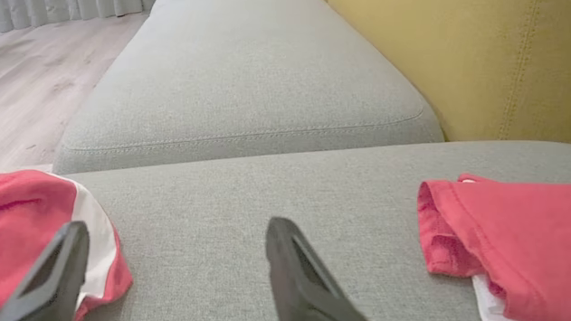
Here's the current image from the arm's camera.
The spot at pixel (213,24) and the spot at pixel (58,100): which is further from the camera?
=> The spot at pixel (58,100)
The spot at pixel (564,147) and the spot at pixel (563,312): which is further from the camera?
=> The spot at pixel (564,147)
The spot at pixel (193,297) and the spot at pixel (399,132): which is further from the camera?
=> The spot at pixel (399,132)
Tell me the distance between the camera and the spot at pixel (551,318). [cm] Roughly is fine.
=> 24 cm
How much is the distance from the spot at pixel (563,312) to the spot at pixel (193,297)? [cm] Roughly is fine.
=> 19 cm
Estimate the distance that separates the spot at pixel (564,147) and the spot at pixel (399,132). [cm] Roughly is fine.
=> 18 cm
